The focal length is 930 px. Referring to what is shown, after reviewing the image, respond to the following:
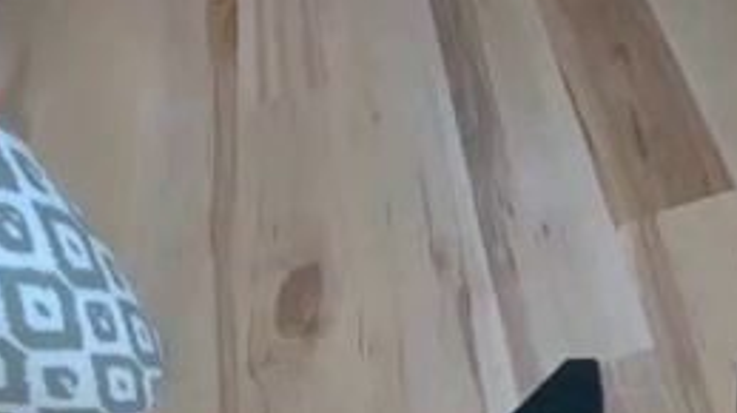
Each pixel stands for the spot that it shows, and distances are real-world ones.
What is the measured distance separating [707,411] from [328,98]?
0.210m

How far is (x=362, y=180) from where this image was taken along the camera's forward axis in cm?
35.7

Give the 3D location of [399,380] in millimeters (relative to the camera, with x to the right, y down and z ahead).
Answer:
(11, 54, 293)

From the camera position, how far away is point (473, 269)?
0.311 meters

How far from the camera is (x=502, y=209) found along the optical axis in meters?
0.323

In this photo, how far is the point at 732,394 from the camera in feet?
0.815

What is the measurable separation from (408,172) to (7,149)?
135 millimetres

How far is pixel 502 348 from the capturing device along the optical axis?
28.7 cm

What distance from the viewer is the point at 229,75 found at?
0.426m

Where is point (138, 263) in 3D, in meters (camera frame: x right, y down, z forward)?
(-0.082, 0.021, 0.369)

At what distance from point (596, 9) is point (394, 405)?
0.617 ft

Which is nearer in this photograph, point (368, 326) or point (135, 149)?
point (368, 326)

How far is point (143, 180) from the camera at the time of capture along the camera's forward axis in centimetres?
39.9

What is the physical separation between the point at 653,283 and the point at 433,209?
0.286 feet

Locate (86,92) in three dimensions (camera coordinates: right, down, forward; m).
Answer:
(-0.121, -0.050, 0.452)

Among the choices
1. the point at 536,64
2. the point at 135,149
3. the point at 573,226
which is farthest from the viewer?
the point at 135,149

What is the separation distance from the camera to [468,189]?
1.100ft

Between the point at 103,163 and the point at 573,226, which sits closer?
the point at 573,226

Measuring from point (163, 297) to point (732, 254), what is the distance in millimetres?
200

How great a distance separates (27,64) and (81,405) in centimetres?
23.8

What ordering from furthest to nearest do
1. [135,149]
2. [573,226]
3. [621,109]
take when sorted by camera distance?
1. [135,149]
2. [621,109]
3. [573,226]

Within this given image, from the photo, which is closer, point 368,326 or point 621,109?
point 368,326

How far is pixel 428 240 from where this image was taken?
0.327 metres
